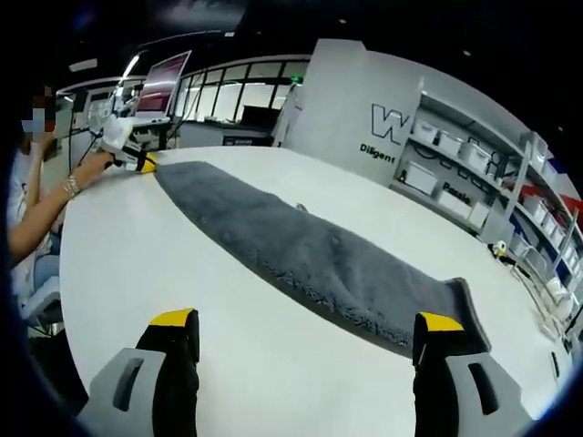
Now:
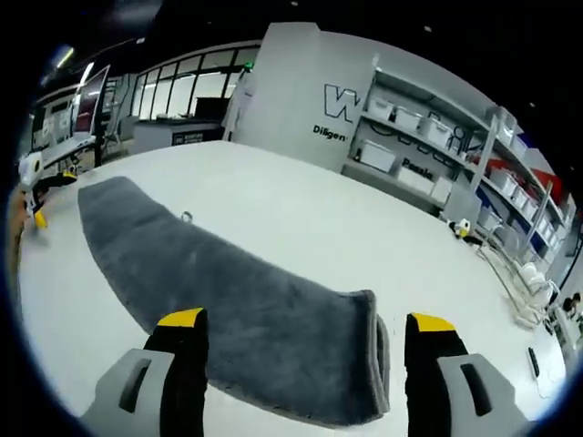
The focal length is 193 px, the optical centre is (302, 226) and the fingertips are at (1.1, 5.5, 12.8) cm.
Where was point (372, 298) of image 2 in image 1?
[465, 283]
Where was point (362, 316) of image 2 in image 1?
[456, 295]
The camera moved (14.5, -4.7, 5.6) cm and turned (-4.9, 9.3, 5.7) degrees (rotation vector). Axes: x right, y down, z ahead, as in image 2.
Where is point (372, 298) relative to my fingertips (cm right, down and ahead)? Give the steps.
In image 1: (465, 283)
Lens distortion: too large to triangulate
Estimated depth ≈ 21.8 cm
Right of the camera ≈ 8.8 cm
Down from the camera ≈ 9.0 cm
Offset = (right, down, depth) − fingertips = (8.8, 9.0, 21.8) − (1.1, 5.5, 12.8) = (7.7, 3.5, 9.0) cm
Between the fingers? no
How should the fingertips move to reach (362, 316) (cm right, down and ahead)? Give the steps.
In image 1: (456, 295)
Lens distortion: too large to triangulate
Estimated depth ≈ 21.8 cm
Right of the camera ≈ 7.6 cm
Down from the camera ≈ 11.4 cm
Offset = (right, down, depth) − fingertips = (7.6, 11.4, 21.8) − (1.1, 5.5, 12.8) = (6.5, 5.9, 9.0) cm
Between the fingers? no
